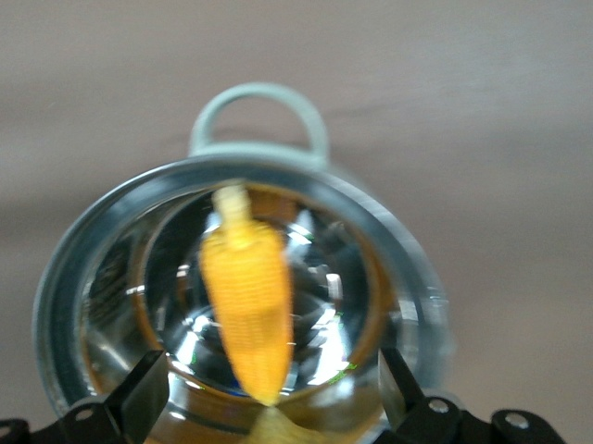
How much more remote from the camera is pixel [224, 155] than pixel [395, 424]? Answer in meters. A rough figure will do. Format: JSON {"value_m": 0.06}
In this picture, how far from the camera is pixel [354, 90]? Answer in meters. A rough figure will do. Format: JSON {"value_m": 0.30}
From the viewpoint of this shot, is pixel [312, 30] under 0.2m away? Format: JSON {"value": false}
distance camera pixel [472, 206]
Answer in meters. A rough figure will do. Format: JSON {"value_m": 0.32}
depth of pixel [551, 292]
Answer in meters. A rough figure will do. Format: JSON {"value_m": 0.34}
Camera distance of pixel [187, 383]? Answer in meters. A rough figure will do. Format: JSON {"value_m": 0.30}
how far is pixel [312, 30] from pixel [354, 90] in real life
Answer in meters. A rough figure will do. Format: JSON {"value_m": 0.06}
